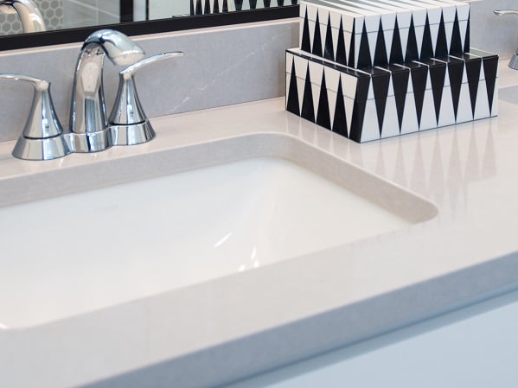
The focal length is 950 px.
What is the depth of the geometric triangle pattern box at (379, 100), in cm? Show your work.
Opposite edges: (285, 93), (496, 99)
Physical size ≈ 27.4 cm
Apparent size = √((496 - 285)² + (99 - 93)²) = 211 px
Depth = focal length × physical size / apparent size = 950 × 27.4 / 211 = 123.4 cm
